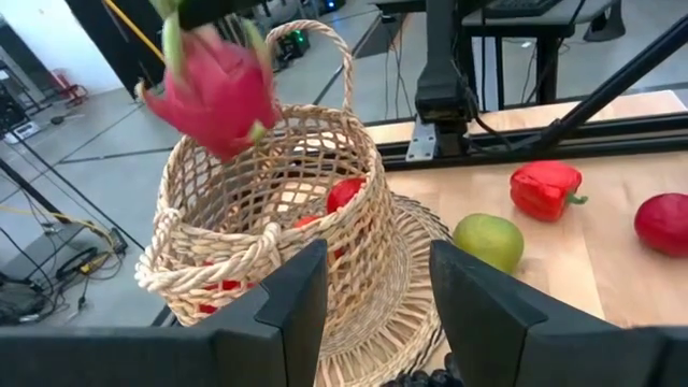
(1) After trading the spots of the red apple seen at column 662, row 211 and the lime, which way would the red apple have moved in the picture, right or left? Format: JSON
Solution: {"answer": "left"}
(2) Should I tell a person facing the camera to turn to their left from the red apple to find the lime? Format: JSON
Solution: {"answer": "no"}
